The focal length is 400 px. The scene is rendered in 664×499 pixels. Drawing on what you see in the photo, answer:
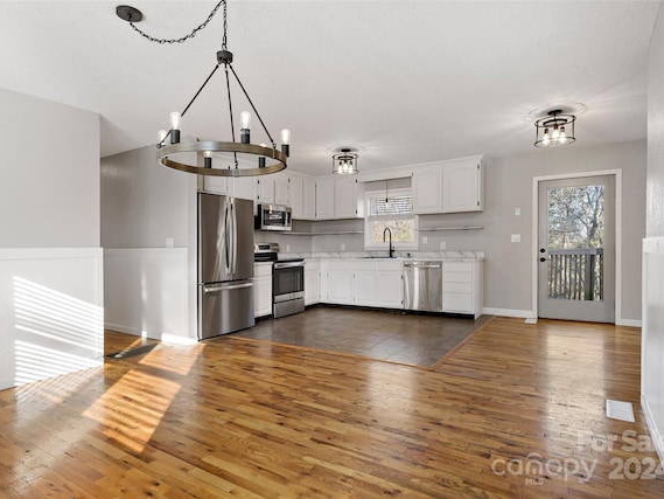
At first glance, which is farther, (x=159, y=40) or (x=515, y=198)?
(x=515, y=198)

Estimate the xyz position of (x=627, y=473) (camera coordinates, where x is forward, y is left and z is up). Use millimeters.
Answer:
(1942, -1408, -1070)

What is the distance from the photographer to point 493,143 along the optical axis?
5178 millimetres

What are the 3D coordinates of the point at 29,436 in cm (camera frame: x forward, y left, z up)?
(229, 175, -108)

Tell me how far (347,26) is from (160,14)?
106cm

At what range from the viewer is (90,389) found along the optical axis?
10.0ft

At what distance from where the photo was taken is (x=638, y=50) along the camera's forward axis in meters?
2.74

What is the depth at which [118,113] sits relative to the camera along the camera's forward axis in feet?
12.4

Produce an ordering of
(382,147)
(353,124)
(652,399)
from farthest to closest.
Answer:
(382,147)
(353,124)
(652,399)

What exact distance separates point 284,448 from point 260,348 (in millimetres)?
2125

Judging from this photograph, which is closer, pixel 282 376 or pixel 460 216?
pixel 282 376

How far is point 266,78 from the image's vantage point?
10.2ft

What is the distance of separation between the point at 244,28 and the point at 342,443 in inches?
96.7

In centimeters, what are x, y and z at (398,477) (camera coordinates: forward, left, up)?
(188, -31, -106)

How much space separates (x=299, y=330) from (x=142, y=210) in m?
2.47

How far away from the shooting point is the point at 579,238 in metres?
5.58

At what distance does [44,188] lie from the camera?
11.0 ft

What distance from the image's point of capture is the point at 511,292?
6.03 m

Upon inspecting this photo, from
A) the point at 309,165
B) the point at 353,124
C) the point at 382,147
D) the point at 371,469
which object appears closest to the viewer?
the point at 371,469

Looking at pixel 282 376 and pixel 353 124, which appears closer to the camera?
pixel 282 376

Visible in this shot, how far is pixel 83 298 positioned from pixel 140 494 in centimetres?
243

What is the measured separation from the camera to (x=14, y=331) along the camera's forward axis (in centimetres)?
317

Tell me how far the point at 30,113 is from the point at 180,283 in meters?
2.14
